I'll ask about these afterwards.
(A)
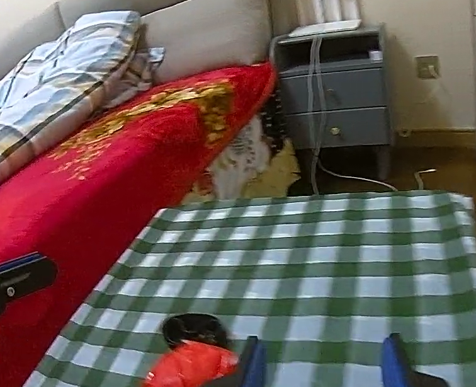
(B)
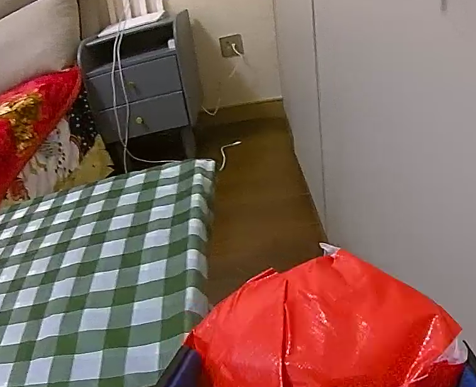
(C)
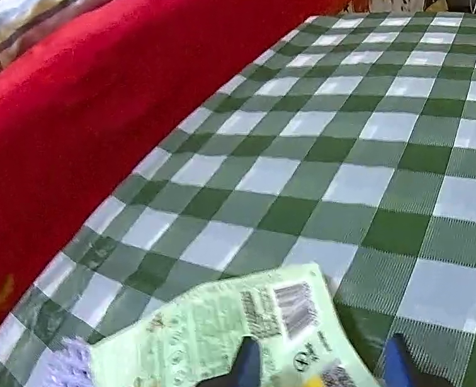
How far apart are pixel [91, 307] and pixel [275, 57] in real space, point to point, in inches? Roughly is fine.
The actual distance between pixel [91, 307] and pixel [275, 57] is close to 12 in.

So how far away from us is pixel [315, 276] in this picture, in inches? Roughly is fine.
From where the picture was taken, pixel [315, 276] is about 6 in away.

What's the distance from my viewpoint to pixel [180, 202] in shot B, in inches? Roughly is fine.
Pixel [180, 202] in shot B is at a depth of 21 in.

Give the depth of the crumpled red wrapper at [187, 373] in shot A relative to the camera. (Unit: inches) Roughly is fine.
From the lens, the crumpled red wrapper at [187, 373] in shot A is about 11 in away.

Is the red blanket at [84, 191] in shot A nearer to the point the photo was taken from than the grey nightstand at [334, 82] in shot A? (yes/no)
Yes

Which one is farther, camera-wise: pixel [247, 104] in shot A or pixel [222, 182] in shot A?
Comparing pixel [247, 104] in shot A with pixel [222, 182] in shot A, the object at greater depth is pixel [247, 104] in shot A.

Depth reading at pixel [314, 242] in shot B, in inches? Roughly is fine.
The image puts pixel [314, 242] in shot B at a depth of 36 in.

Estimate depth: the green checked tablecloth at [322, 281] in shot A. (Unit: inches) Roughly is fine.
The green checked tablecloth at [322, 281] in shot A lies at roughly 15 in from the camera.

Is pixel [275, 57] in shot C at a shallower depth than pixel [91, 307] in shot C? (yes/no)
No

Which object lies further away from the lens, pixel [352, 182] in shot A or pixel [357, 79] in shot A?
As for pixel [352, 182] in shot A and pixel [357, 79] in shot A, the farther away is pixel [352, 182] in shot A.

